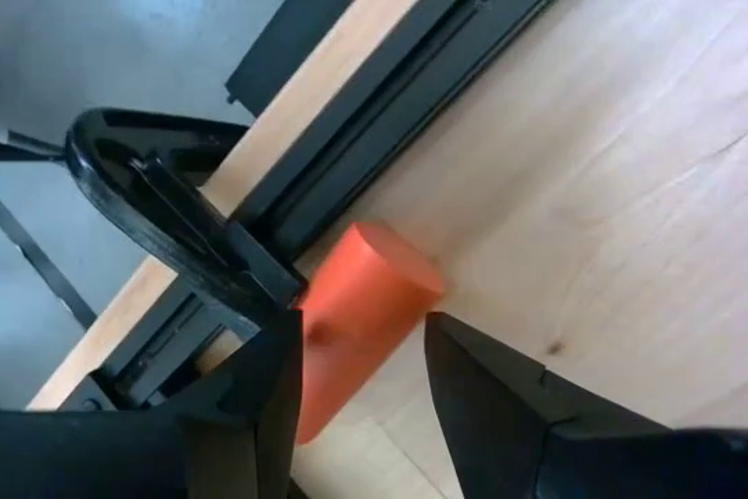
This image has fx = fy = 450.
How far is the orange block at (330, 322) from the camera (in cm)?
11.8
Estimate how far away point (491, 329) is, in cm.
12.8
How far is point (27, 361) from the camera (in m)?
1.155
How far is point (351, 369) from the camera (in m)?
0.117
